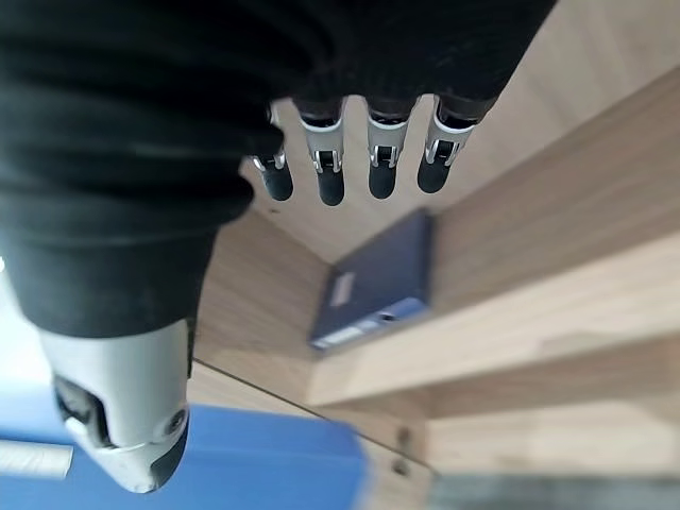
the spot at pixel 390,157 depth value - 0.160 meters
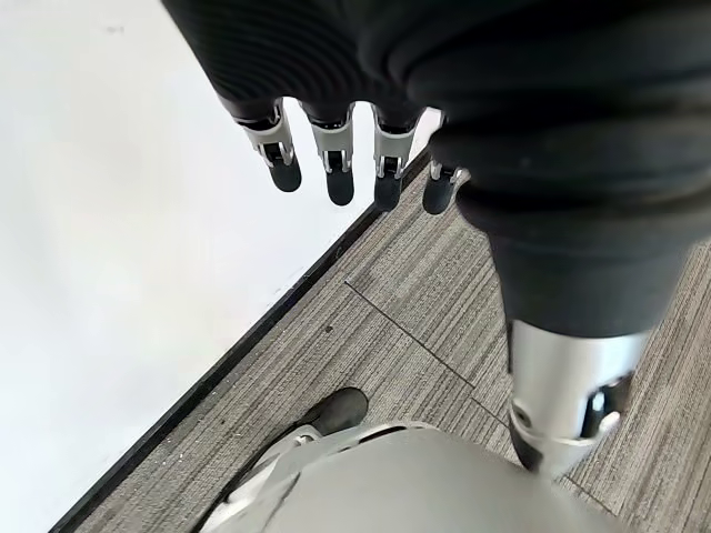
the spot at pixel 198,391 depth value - 0.557 meters
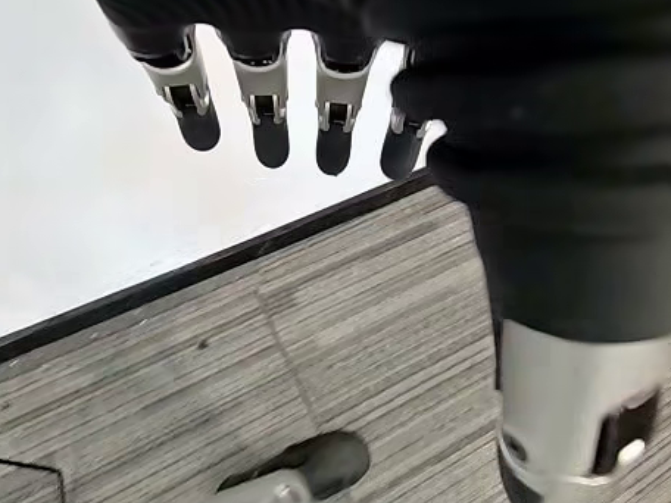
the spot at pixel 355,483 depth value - 0.545 meters
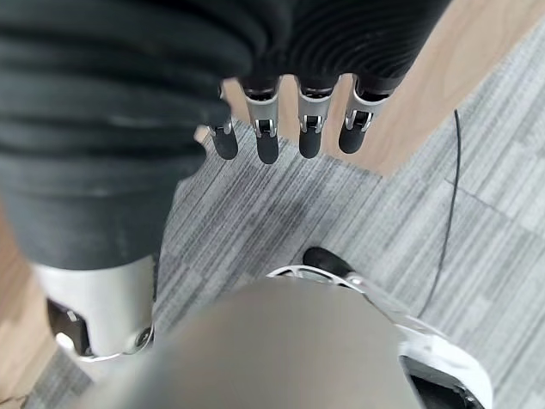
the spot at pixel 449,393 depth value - 0.213 meters
